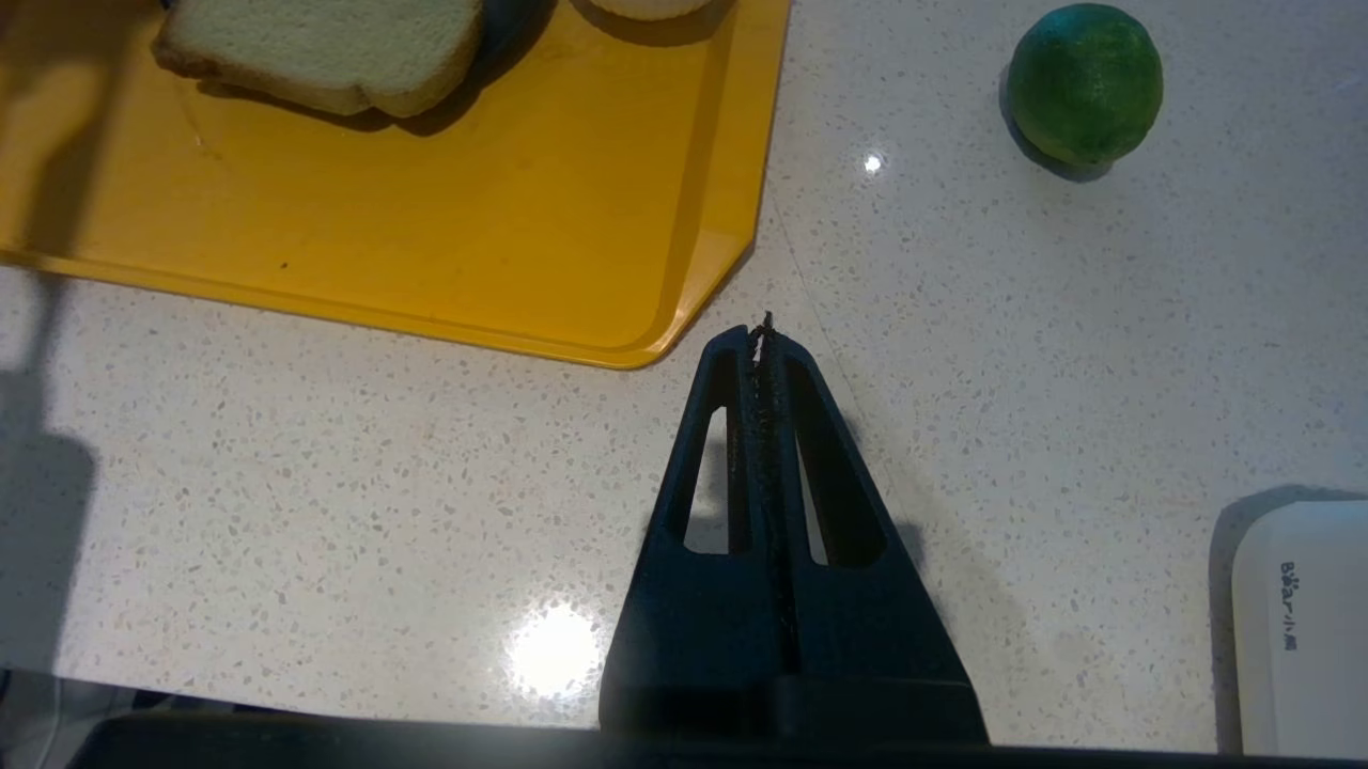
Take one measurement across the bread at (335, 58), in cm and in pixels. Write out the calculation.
Physical span ≈ 14.3 cm
Opposite edges: (155, 58), (472, 58)
Apparent span = 472 - 155 = 317 px
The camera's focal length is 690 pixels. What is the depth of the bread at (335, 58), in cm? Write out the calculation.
Distance from the camera = focal length * physical span / apparent span = 690 * 14.3 / 317 = 31.1 cm
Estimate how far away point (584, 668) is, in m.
0.28
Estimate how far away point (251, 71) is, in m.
0.31
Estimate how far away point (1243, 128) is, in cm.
36.5
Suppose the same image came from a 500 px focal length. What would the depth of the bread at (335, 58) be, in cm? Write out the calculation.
Distance from the camera = focal length * physical span / apparent span = 500 * 14.3 / 317 = 22.6 cm
